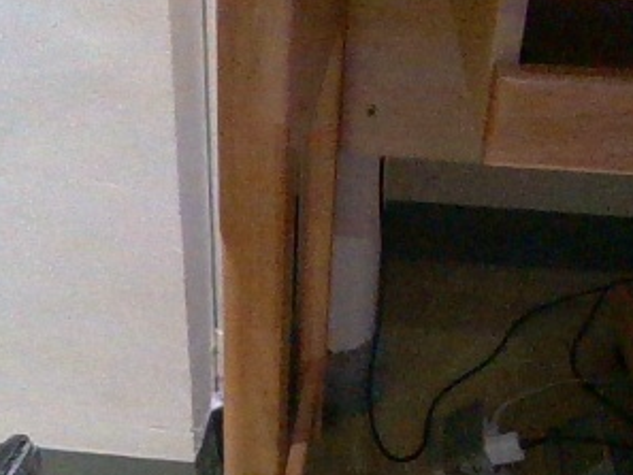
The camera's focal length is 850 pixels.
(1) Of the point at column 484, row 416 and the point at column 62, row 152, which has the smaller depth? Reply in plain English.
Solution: Between the point at column 484, row 416 and the point at column 62, row 152, the one closer to the camera is the point at column 62, row 152.
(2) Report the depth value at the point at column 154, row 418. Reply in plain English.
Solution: Seen from the camera, the point at column 154, row 418 lies at a depth of 0.903 metres.
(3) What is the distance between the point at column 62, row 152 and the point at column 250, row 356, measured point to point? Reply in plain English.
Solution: Straight-line distance, the point at column 62, row 152 to the point at column 250, row 356: 0.345 metres.
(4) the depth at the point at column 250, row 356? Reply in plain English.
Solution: The point at column 250, row 356 sits 0.513 metres from the camera.
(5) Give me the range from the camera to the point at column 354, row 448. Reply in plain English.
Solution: From where the picture was taken, the point at column 354, row 448 is about 1.132 metres away.
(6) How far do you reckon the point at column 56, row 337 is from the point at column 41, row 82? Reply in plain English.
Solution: The actual distance between the point at column 56, row 337 and the point at column 41, row 82 is close to 0.269 metres.
